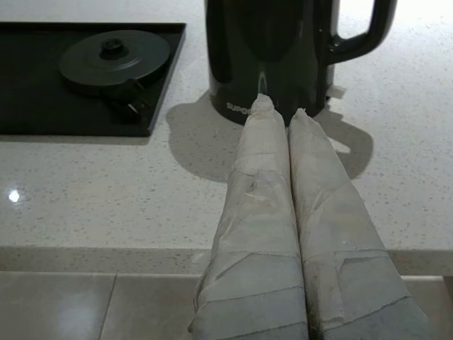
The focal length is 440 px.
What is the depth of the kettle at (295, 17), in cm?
40.5
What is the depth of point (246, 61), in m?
0.420
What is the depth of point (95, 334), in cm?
117.1
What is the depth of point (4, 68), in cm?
56.6
